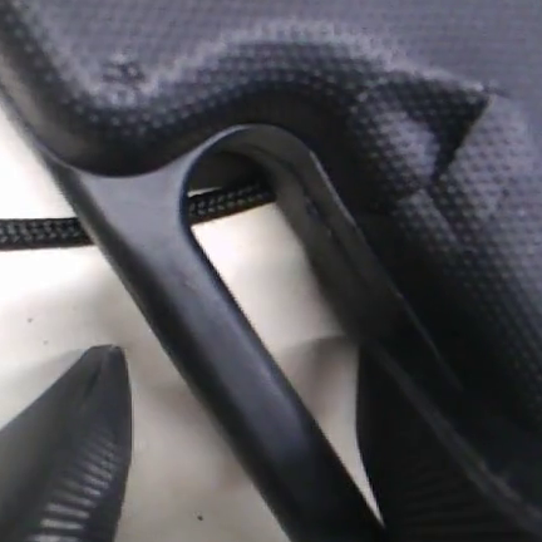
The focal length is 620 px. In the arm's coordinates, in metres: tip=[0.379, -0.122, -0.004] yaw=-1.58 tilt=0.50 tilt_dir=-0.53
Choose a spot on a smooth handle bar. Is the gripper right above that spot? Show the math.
Smooth handle bar: pixel (215, 354)
Where the gripper would land: (247, 414)
Gap right in the picture: about -0.012 m
Gap up in the picture: about 0.014 m
Picture right, in the arm's axes = (cos(yaw), sin(yaw)) = (cos(-1.58), sin(-1.58)) = (-0.009, -1.000)
Picture up, in the arm's axes = (-sin(yaw), cos(yaw)) = (1.000, -0.009)
Move = gap right * picture right + gap up * picture up = -0.012 * (-0.009, -1.000) + 0.014 * (1.000, -0.009) = (0.014, 0.012) m
Goal = tip + move = (0.379, -0.122) + (0.014, 0.012) = (0.393, -0.110) m
Distance to move = sqrt(0.014^2 + 0.012^2) = 0.018 m
Lined up (within 0.02 m)? 0.018 < 0.02, so yes
